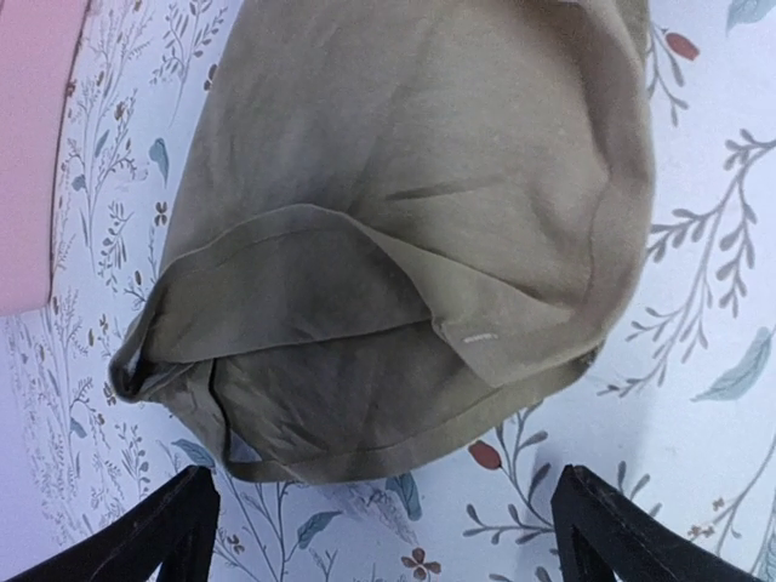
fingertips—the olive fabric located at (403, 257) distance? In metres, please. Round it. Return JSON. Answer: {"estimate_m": 0.06}
